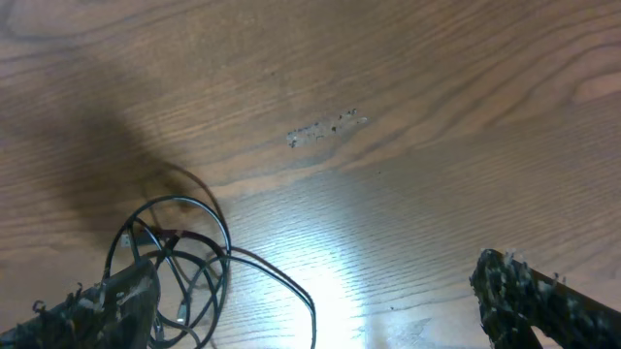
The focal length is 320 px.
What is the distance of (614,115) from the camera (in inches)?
11.26

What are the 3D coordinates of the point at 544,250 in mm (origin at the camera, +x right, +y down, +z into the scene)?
(237, 78, 312)

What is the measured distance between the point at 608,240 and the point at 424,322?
0.641ft

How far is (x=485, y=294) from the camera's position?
0.090 m

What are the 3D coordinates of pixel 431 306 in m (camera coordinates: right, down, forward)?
(0.131, 0.142, 0.333)

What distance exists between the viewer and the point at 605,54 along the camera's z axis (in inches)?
10.97

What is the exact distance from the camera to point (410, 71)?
0.974 ft

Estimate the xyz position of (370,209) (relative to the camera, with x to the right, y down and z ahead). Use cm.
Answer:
(6.4, 3.8, 32.2)

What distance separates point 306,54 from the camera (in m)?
0.303

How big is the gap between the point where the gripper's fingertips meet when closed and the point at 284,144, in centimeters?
23.5

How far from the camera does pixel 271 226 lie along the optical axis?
1.101 ft

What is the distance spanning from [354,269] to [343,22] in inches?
9.78

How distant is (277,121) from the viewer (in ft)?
1.039

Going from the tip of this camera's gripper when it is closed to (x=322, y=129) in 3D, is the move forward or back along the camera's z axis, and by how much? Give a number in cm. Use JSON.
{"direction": "forward", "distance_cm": 21.9}

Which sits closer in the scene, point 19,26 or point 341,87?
point 341,87

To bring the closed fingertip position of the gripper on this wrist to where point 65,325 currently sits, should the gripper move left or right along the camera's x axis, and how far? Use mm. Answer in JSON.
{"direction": "left", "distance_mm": 47}

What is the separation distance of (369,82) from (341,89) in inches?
1.08

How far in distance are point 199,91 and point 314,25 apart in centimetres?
13.2

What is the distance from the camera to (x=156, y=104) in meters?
0.325

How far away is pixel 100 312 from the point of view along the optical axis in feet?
0.228

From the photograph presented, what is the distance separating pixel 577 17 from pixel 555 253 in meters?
0.221

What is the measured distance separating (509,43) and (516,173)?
0.121 meters

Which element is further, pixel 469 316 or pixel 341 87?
pixel 469 316

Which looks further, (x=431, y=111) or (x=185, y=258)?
(x=185, y=258)

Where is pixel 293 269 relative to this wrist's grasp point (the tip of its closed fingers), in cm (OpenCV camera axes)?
(-1.5, 7.0, 24.7)
